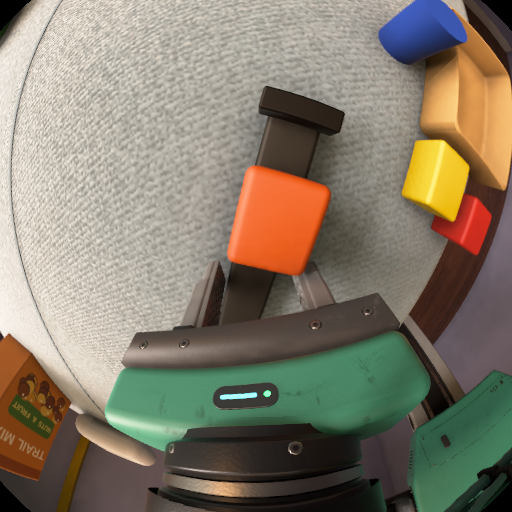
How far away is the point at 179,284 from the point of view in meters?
0.192

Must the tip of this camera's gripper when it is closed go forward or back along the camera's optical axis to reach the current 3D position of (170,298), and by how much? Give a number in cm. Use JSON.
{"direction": "forward", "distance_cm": 3.5}

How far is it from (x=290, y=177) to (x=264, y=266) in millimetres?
47

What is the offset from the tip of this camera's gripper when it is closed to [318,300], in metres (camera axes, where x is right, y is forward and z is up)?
(0.031, -0.069, -0.015)

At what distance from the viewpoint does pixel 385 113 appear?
0.404 feet

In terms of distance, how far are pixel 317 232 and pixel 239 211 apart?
0.040 meters

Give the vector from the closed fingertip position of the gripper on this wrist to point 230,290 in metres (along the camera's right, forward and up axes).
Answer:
(-0.021, 0.004, -0.022)

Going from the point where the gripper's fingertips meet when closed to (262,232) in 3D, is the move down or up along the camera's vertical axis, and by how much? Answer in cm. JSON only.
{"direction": "up", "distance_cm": 1.8}

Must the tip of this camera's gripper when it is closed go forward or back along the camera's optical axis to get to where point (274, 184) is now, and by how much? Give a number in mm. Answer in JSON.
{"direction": "back", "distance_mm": 75}

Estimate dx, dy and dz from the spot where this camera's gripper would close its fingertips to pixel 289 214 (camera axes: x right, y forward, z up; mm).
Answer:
(17, -69, 26)

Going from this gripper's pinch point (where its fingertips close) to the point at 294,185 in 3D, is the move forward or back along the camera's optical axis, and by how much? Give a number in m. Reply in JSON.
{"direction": "back", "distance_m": 0.075}

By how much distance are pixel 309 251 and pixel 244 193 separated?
4.4 centimetres

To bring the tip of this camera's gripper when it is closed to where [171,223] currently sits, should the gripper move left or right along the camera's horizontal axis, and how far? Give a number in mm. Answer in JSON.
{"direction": "left", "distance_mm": 73}

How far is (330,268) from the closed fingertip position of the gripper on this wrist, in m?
0.074

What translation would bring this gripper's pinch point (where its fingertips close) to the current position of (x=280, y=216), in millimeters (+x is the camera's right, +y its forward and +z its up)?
(12, -68, 25)

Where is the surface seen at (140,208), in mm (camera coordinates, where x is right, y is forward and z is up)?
(-103, 160, 42)

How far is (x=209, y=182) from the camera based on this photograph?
0.153 metres

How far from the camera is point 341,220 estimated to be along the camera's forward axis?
0.166 meters

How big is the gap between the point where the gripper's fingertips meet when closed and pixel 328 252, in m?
0.069

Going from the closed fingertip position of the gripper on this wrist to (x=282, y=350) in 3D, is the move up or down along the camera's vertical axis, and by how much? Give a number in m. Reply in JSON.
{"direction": "down", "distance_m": 0.024}
